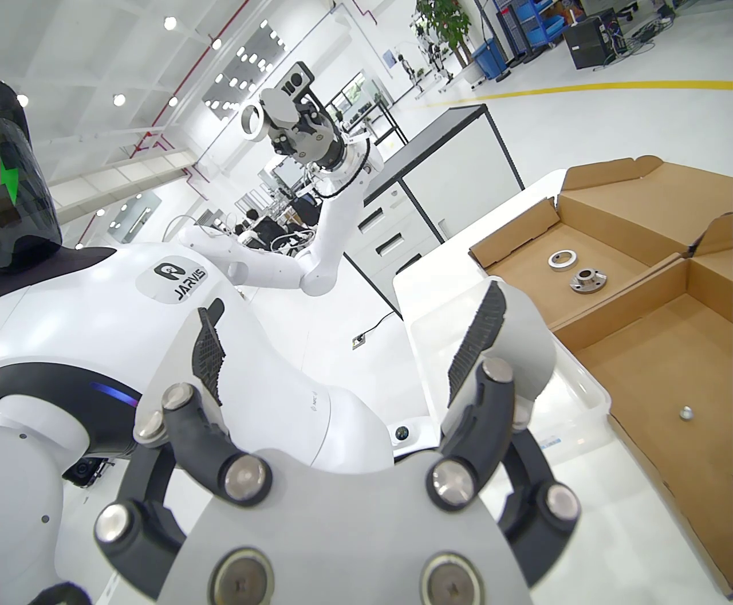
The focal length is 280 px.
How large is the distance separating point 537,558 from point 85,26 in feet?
17.610

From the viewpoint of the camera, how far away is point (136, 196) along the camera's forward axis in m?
4.971

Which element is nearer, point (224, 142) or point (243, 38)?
point (243, 38)

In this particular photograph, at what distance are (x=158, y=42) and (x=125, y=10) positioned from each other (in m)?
0.907

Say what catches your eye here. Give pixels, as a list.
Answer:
- ring (252, 122)

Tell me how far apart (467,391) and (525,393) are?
18 millimetres

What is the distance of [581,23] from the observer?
2312 mm

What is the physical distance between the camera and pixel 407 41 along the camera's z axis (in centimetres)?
442.6

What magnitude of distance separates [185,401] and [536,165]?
282.5 cm

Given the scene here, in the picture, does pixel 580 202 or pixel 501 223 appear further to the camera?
pixel 501 223

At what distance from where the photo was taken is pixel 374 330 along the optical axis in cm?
230.3

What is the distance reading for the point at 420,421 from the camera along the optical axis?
0.942 meters

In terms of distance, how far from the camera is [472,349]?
8.7 centimetres

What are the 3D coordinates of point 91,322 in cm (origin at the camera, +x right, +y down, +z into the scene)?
(-26.9, 2.7, 27.7)

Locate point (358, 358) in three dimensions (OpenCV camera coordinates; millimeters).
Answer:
(41, 504, 2191)

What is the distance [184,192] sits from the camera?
5705 mm

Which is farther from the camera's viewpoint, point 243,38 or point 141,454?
point 243,38

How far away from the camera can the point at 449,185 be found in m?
0.989
